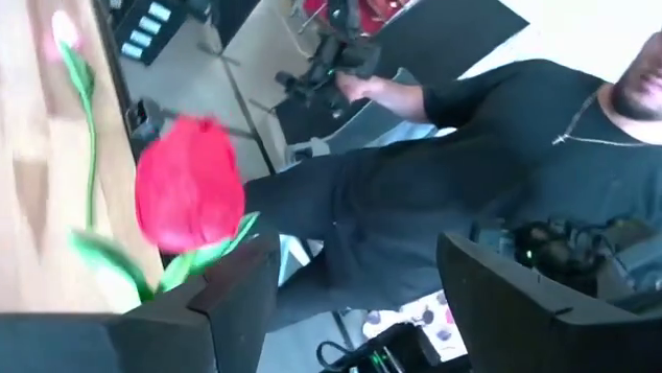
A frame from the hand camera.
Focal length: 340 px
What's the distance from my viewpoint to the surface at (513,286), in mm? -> 68
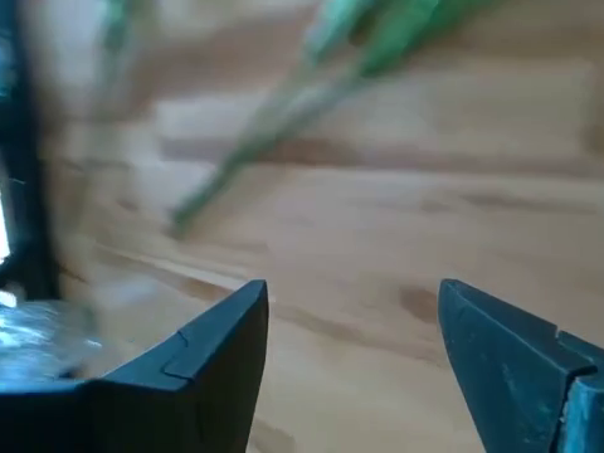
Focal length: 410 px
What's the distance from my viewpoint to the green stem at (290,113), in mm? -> 235
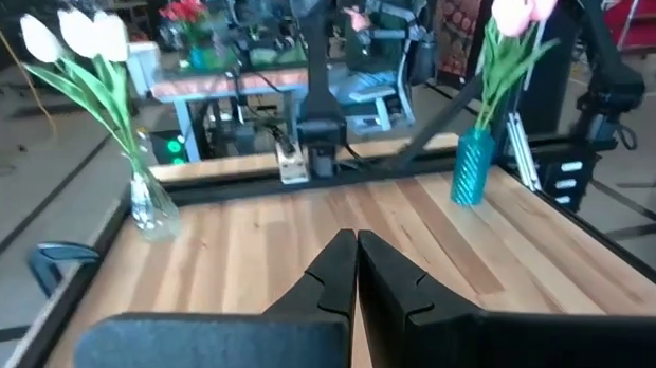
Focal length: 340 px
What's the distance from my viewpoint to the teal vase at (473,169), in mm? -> 566
